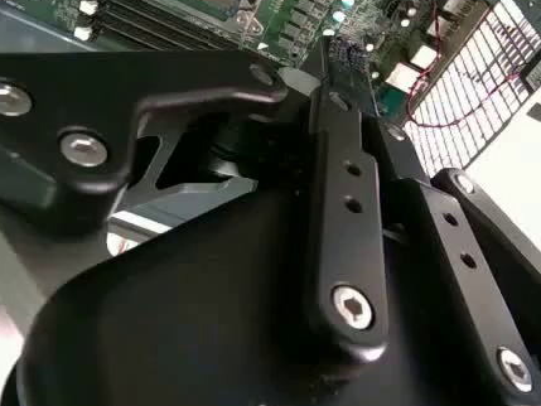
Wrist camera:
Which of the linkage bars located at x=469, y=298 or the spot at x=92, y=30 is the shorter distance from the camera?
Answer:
the linkage bars located at x=469, y=298
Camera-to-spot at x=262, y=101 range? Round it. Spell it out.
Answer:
eleven centimetres
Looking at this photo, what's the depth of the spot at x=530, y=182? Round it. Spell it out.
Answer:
forty-four centimetres
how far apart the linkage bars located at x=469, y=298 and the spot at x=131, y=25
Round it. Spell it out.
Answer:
thirty-three centimetres
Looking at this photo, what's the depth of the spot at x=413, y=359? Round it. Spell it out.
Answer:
eight centimetres
